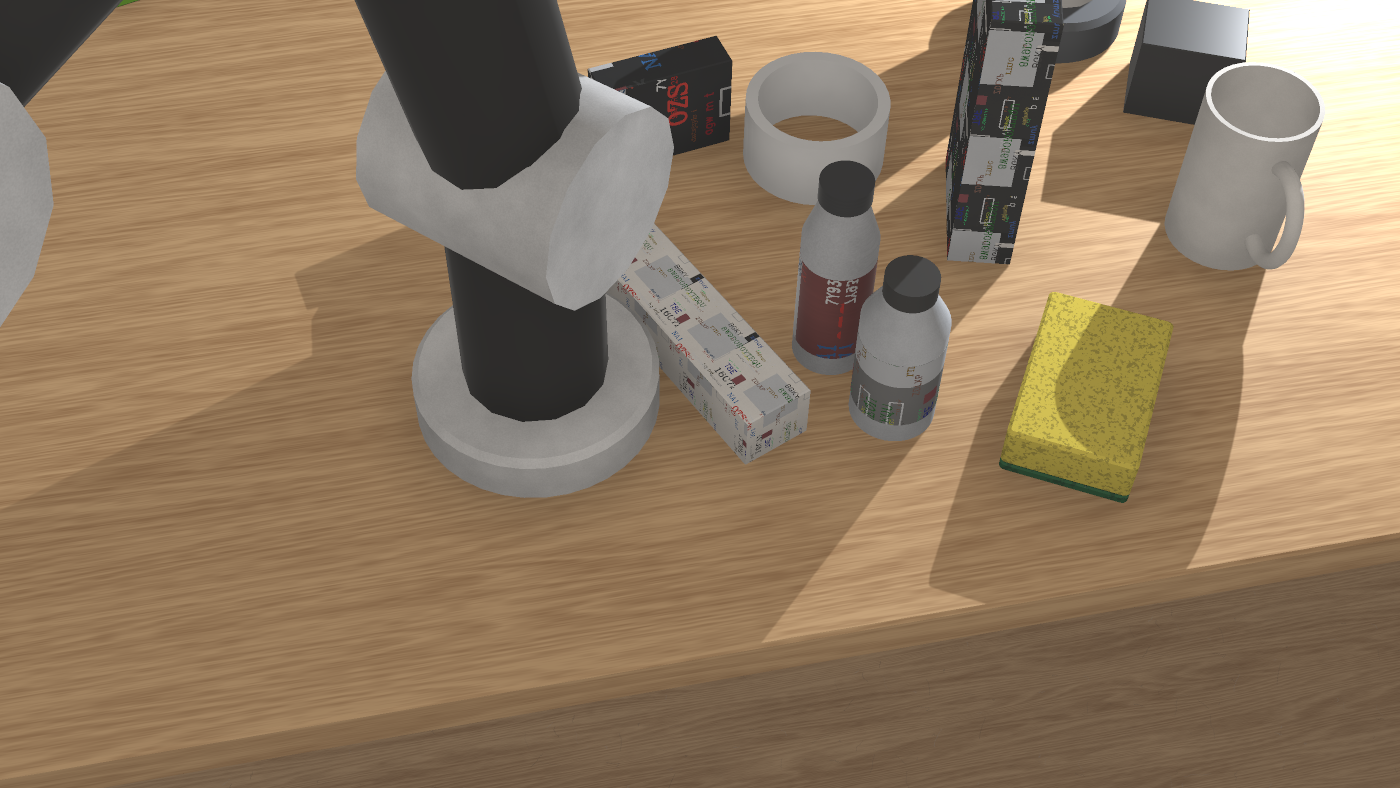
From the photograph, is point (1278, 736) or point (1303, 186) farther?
point (1278, 736)

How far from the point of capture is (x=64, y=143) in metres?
1.14

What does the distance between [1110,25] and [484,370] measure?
1.720ft

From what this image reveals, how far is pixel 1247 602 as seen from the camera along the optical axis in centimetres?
171.0

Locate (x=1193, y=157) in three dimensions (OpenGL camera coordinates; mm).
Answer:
(295, 142, -1044)

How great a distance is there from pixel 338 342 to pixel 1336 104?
680mm

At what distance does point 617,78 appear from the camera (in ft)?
3.54

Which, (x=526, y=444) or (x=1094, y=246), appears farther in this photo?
(x=1094, y=246)

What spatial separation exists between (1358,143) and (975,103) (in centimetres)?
32.8

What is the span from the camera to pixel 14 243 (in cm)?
51.7

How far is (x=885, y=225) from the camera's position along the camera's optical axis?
1.10 meters

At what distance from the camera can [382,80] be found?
82.7 cm

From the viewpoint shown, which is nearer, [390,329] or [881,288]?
[881,288]

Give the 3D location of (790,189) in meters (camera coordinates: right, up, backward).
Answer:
(0.057, 0.129, -1.103)

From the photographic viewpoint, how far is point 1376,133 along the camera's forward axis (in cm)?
115.9

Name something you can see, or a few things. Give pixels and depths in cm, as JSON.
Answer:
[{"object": "mug", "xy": [1245, 169], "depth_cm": 101.5}]

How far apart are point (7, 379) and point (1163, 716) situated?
1.08 meters

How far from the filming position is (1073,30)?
1.17 m
